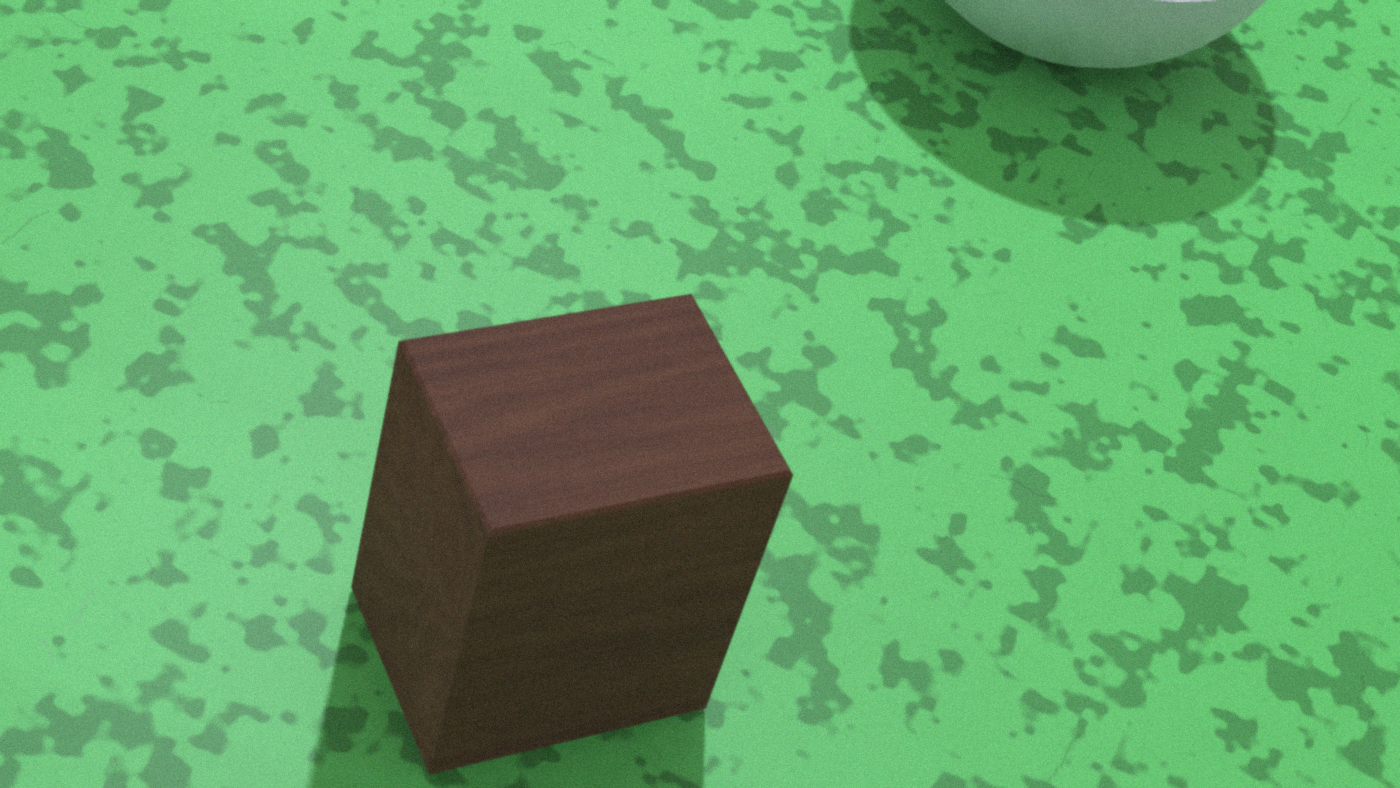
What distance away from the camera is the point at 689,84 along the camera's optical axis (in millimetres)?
478

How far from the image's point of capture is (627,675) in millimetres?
362

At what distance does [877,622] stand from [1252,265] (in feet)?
0.412

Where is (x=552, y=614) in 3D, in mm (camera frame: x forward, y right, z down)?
(342, -20, 30)

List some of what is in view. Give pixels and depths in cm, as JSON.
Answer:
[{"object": "block", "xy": [562, 526], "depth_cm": 32.7}]

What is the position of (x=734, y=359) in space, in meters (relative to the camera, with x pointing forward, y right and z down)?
(0.431, 0.006, -0.006)

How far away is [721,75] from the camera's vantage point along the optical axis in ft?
1.580

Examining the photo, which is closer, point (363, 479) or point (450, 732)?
point (450, 732)

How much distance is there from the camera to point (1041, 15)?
1.559 ft

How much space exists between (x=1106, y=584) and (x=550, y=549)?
12.1 cm

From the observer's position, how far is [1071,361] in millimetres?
449

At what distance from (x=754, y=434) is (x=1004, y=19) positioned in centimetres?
16.7

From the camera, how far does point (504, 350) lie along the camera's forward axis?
343 mm

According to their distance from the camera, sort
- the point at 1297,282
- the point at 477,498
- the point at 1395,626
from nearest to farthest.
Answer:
the point at 477,498 < the point at 1395,626 < the point at 1297,282

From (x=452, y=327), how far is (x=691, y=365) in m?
0.083

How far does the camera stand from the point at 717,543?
1.133ft

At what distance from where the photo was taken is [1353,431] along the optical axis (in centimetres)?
45.3

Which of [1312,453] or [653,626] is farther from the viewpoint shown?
[1312,453]
